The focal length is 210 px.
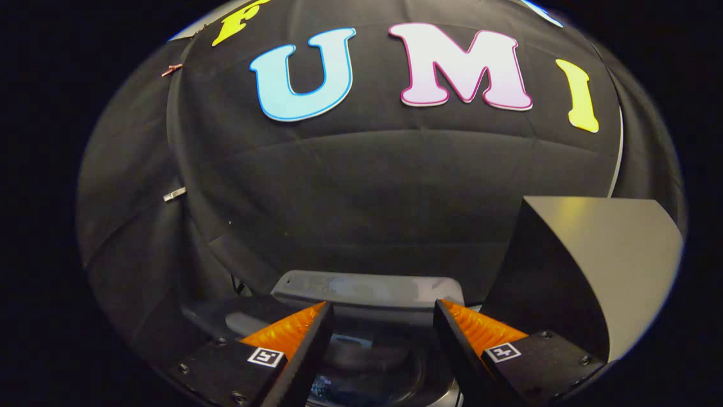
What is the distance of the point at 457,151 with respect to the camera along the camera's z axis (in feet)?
1.517

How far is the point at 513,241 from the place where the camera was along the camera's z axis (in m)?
0.197

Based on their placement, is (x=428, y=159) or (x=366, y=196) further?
(x=366, y=196)

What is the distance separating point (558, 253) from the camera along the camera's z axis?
0.353 feet

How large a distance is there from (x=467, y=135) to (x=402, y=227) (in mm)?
335

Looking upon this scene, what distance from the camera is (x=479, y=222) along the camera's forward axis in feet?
1.719

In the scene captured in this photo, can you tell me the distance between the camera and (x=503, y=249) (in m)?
0.545

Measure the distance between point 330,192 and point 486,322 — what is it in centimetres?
52.6

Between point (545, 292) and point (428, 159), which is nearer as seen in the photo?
point (545, 292)

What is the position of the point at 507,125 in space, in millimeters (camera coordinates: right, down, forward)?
(356, -238, 401)

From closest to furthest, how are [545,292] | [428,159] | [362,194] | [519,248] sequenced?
[545,292] < [519,248] < [428,159] < [362,194]

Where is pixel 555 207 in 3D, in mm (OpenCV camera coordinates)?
(195, -1, 147)

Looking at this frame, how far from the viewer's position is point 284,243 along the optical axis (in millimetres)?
692

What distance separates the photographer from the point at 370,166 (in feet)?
1.719

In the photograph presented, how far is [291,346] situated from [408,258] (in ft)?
1.915

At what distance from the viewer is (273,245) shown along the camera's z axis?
0.708m

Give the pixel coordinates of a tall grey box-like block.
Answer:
(603, 269)

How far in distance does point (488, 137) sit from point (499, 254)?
0.427 meters
